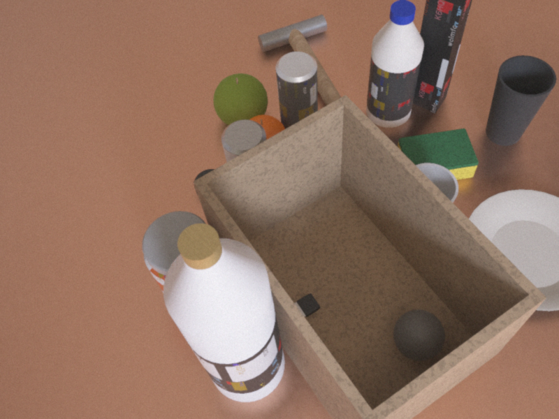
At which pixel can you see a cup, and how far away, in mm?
[515, 105], 736 mm

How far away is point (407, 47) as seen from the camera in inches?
28.56

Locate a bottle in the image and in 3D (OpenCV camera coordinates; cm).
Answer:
(394, 68), at (14.7, -18.1, 74.4)

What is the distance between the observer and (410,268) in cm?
72.9

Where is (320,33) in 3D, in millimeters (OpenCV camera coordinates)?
(67, -287, 954)

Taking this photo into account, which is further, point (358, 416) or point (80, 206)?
point (80, 206)

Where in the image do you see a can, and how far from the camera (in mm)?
(296, 87), 738 mm

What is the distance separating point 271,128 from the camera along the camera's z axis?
0.787 meters

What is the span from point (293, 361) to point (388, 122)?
36.9 cm

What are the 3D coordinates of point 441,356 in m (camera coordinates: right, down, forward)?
(0.186, 0.169, 0.671)

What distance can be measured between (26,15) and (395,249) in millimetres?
765

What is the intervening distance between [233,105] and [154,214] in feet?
0.604

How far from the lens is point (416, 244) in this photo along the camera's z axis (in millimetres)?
682

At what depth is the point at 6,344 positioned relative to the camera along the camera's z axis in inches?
28.20

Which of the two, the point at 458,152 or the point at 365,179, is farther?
the point at 458,152

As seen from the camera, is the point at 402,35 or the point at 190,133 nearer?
the point at 402,35

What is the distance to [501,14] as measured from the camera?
0.949 metres

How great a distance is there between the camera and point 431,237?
2.097 feet

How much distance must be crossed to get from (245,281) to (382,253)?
327 millimetres

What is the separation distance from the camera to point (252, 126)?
0.694 meters

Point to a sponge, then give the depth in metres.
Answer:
(442, 151), 0.778 metres
